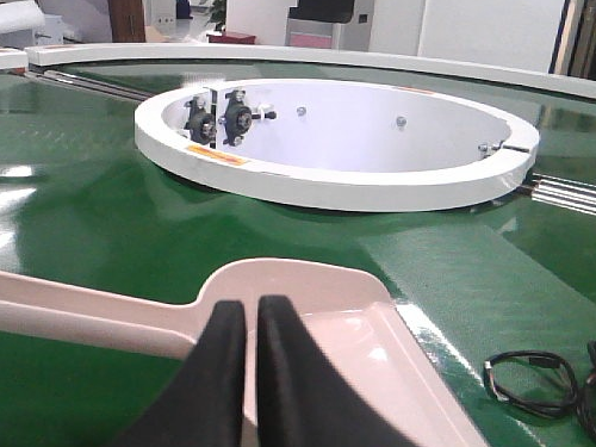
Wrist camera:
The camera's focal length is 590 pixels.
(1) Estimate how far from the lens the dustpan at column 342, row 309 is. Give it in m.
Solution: 0.451 m
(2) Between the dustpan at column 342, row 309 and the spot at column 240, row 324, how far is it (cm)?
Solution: 35.5 cm
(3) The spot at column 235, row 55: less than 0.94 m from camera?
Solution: no
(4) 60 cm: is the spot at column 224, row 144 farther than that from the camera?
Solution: yes
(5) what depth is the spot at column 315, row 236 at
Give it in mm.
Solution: 583 mm
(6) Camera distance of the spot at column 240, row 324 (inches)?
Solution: 4.0 in
